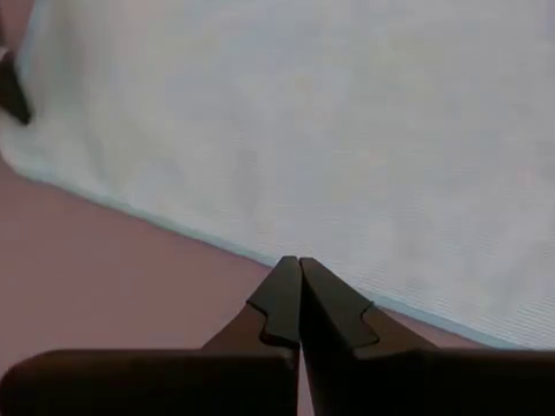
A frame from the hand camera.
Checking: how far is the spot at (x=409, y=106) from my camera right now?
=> It's roughly 248 millimeters from the lens.
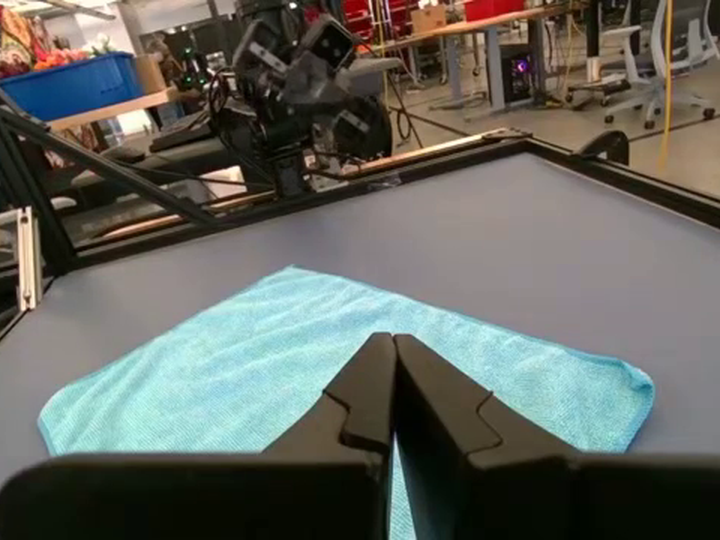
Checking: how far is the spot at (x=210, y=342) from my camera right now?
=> It's roughly 460 millimeters from the lens.
